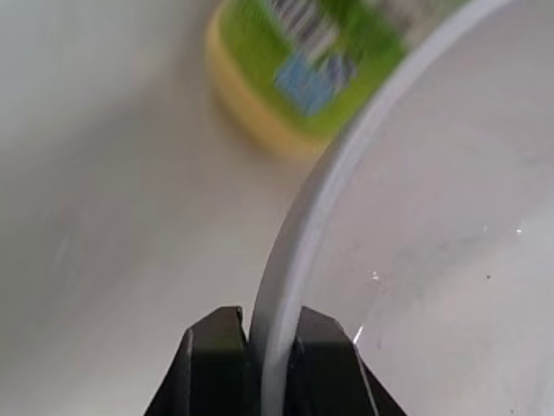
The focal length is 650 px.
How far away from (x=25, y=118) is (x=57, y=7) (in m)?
0.046

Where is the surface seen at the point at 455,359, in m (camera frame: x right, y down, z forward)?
(0.037, 0.031, 0.134)

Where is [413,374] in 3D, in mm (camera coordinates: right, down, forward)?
(27, 33, 129)

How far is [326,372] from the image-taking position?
2.80 inches

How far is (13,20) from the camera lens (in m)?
0.236

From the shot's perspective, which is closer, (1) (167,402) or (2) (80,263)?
(1) (167,402)

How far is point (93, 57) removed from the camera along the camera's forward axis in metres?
0.244

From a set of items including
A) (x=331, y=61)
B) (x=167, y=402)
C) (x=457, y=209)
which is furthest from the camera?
(x=331, y=61)

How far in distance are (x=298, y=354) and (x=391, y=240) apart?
0.054 meters

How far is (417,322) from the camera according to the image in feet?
0.424

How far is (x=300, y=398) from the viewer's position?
6.8 cm

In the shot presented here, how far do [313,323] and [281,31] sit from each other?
14.2 centimetres

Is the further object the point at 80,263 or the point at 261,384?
the point at 80,263

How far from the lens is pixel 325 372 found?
7.1 cm

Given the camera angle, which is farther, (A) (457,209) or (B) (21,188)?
(B) (21,188)

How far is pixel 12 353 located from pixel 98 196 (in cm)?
6.3

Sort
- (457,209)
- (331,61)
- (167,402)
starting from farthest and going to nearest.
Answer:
(331,61) > (457,209) > (167,402)

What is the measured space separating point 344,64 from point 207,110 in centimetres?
7.4

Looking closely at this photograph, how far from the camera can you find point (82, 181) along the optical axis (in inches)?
9.04

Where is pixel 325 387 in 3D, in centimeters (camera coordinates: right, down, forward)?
(0.5, 1.9, 6.9)

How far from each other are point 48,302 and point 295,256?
16.3 centimetres

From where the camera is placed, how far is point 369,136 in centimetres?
7.9

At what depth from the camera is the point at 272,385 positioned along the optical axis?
0.073m
